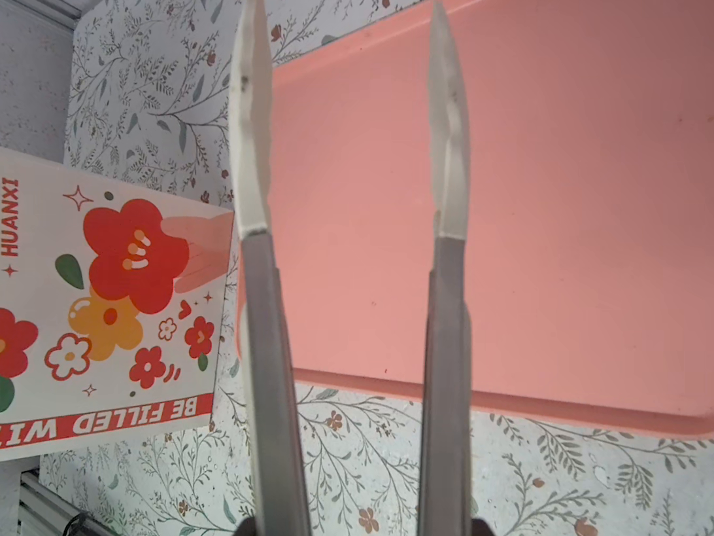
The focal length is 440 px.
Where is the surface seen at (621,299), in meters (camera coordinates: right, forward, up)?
(0.148, 0.242, -0.017)

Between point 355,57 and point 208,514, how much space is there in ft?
1.410

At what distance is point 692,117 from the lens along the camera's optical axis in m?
0.232

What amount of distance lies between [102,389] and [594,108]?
40.6 centimetres

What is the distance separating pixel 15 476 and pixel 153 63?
0.660 meters

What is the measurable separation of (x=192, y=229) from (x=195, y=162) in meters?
0.122

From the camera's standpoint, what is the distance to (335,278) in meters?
0.366

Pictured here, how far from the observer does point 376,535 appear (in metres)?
0.320

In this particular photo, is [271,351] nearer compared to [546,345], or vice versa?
[271,351]

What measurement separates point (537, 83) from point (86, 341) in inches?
14.70

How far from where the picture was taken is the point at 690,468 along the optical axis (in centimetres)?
21.7

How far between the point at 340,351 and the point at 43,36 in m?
0.808

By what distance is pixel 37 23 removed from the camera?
78.2cm

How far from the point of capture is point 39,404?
324 mm

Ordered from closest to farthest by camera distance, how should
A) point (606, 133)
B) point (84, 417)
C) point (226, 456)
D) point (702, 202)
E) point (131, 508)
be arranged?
point (702, 202)
point (606, 133)
point (84, 417)
point (226, 456)
point (131, 508)

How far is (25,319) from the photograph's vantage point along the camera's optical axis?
0.316 m

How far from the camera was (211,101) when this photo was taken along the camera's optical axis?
50.3cm

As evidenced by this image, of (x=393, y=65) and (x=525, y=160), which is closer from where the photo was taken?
(x=525, y=160)

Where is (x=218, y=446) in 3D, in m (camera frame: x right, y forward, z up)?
(-0.141, 0.440, -0.170)

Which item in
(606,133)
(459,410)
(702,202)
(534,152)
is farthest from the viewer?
(534,152)

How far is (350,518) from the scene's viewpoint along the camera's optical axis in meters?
0.335

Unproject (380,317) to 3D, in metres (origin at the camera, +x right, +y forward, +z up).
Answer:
(0.018, 0.336, -0.036)

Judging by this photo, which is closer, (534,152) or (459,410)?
(459,410)
